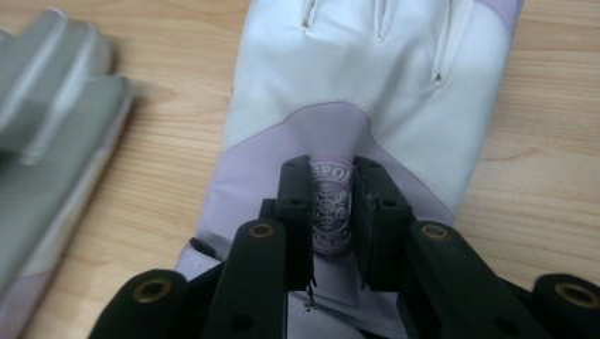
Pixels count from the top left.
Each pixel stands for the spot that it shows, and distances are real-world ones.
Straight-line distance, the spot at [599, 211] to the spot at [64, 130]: 24.4 centimetres.
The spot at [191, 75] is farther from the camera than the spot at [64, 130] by 2.7 centimetres.
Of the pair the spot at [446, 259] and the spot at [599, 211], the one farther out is the spot at [599, 211].
